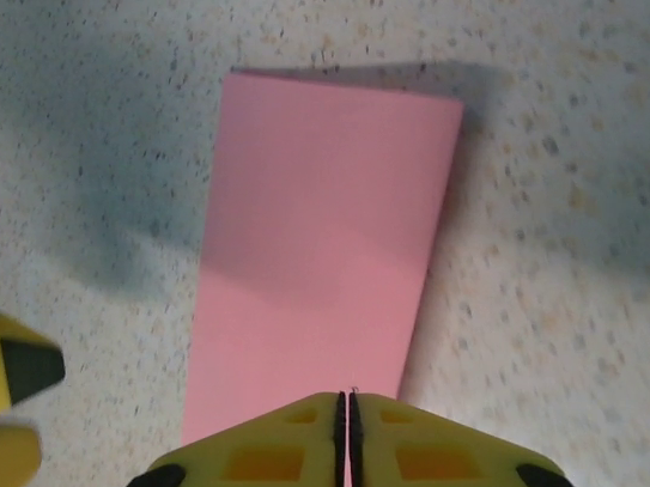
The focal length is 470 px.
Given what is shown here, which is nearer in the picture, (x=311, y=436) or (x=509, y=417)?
(x=311, y=436)

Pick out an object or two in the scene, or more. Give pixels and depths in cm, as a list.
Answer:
- sheet (327, 250): 16.5 cm

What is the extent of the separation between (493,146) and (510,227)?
0.077 feet

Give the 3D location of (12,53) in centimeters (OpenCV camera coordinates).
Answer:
(-17.9, -10.9, 27.1)

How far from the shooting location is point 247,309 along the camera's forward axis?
0.189 metres

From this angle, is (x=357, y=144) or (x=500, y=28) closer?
(x=500, y=28)

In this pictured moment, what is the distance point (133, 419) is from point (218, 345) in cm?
7.9

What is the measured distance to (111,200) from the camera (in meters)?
0.232

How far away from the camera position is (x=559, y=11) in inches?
4.67

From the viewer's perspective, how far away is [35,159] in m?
0.268

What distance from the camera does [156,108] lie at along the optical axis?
0.208 m

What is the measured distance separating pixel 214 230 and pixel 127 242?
0.060 metres

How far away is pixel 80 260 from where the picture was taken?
252 mm

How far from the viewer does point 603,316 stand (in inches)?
4.71

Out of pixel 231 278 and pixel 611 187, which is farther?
pixel 231 278

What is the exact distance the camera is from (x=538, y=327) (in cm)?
12.9

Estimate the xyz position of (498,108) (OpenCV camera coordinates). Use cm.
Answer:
(4.9, -3.8, 12.9)

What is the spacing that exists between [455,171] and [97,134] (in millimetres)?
182
